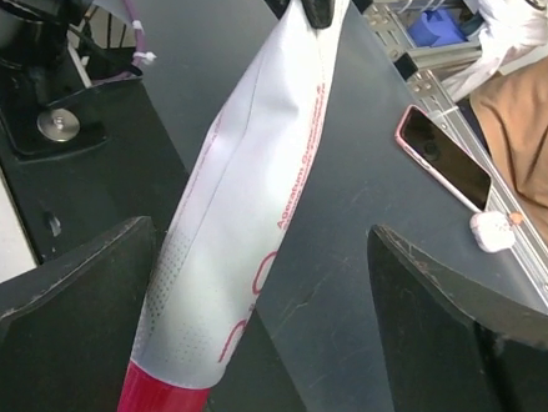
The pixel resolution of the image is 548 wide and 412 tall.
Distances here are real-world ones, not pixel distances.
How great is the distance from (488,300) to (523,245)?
622 millimetres

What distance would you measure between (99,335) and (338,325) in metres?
0.354

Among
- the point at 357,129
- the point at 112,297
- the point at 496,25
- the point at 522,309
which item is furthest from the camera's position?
the point at 496,25

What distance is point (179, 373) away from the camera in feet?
0.455

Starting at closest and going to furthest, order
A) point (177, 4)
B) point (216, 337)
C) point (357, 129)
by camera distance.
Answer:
1. point (216, 337)
2. point (177, 4)
3. point (357, 129)

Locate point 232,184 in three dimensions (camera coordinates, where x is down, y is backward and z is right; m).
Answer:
(-0.006, -0.135, -0.011)

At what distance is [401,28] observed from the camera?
722 mm

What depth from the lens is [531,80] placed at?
90.0 cm

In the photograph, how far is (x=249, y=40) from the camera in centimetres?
53.8

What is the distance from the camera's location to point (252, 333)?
15.52 inches

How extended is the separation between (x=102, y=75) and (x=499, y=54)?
66.5 centimetres

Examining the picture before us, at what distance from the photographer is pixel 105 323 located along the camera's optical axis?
111mm

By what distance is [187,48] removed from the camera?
0.486 meters

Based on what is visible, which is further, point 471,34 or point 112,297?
point 471,34

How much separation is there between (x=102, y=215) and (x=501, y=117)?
77.2 cm

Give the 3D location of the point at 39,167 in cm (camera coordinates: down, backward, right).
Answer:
(-2.8, -36.1, -17.4)

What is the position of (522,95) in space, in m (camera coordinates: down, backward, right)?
(-0.205, -0.891, 0.460)

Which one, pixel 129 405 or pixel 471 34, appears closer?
pixel 129 405

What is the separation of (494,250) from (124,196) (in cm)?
42.9

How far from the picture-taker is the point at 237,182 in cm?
13.5

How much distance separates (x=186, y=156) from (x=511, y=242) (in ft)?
1.326

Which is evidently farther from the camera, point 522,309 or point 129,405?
point 129,405

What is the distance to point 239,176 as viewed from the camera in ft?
0.443
